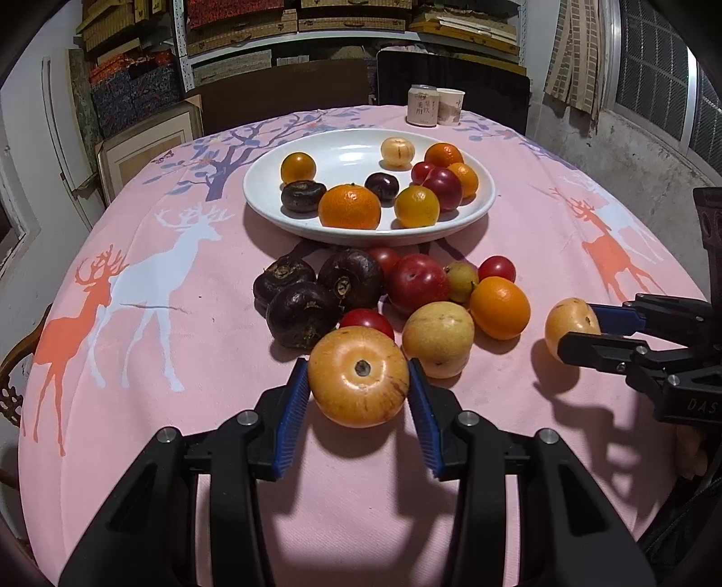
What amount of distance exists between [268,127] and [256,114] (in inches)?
31.37

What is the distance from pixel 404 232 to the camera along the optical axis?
17.8cm

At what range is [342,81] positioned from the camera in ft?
3.438

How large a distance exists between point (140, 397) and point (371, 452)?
0.485ft

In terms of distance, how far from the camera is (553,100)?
1.031 m

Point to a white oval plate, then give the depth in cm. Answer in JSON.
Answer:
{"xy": [271, 199], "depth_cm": 25.5}

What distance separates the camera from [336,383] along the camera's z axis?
101mm

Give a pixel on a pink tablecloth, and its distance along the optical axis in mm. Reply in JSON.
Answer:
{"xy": [136, 361], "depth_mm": 147}

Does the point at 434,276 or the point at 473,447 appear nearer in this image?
the point at 473,447

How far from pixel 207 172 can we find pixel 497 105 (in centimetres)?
165.4

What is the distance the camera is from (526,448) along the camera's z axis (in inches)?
2.53

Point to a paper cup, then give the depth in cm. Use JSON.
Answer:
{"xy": [450, 106], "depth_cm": 46.9}

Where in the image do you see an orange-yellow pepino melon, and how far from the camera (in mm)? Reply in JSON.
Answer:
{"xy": [359, 375], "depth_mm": 103}

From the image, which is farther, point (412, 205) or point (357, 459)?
point (412, 205)

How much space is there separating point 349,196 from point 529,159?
15.38 inches

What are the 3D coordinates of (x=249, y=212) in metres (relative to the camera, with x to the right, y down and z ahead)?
(-0.113, -0.089, 0.266)

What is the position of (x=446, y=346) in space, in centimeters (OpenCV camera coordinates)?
(4.1, 2.2, 12.3)

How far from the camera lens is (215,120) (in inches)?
39.41

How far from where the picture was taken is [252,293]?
0.191 meters

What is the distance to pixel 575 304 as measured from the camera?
4.96 inches

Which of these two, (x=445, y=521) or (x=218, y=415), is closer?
(x=445, y=521)
